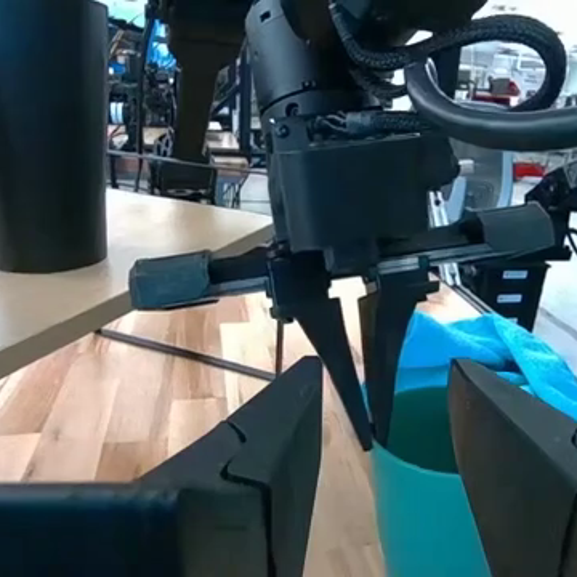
The approach depth from the fingertips to the black cup is about 14 cm.
The TCP must translate sideways to align with the black cup, by 16 cm left.
Viewed through the wrist-mounted camera, the black cup is displaced vertically from the gripper's boresight by 4 cm up.
